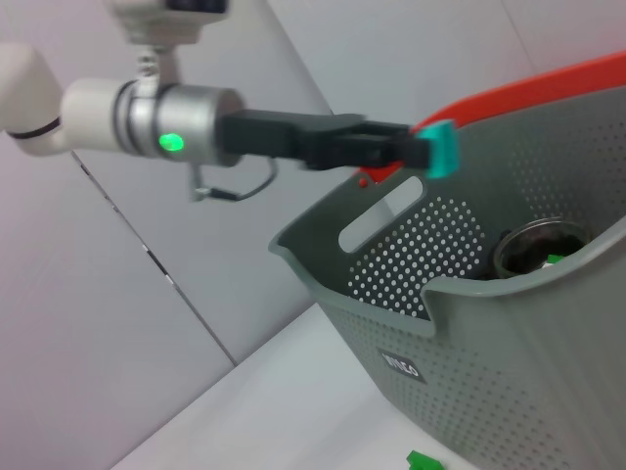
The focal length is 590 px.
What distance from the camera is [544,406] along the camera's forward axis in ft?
0.970

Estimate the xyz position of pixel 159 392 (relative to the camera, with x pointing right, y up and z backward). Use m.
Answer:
(-0.217, -0.209, -0.813)

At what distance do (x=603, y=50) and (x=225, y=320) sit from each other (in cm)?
57.8

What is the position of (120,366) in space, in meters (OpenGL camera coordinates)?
(-0.262, -0.169, -0.789)

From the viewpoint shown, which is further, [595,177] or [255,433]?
[255,433]

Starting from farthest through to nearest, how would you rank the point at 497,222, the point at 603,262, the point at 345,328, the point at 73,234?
the point at 73,234, the point at 497,222, the point at 345,328, the point at 603,262

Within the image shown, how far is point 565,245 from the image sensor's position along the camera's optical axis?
488mm

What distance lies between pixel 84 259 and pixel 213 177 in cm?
19.9

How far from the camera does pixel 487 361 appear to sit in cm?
30.6

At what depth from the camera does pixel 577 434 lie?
291 mm

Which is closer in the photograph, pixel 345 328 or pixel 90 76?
pixel 345 328

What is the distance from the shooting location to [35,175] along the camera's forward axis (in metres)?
0.732

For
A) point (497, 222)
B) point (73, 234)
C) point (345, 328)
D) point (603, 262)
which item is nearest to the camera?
point (603, 262)

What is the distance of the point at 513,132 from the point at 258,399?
42.5cm

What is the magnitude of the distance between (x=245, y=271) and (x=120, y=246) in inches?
6.83

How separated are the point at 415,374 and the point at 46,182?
0.547 metres

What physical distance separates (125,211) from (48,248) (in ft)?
0.337

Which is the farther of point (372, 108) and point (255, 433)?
point (372, 108)

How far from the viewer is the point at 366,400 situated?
591 mm

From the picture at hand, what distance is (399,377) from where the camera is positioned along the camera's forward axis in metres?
0.440

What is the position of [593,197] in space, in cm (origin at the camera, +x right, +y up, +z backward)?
(24.0, 3.6, -52.4)

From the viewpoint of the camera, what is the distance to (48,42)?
0.738 m

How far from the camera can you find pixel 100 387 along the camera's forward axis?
0.781m
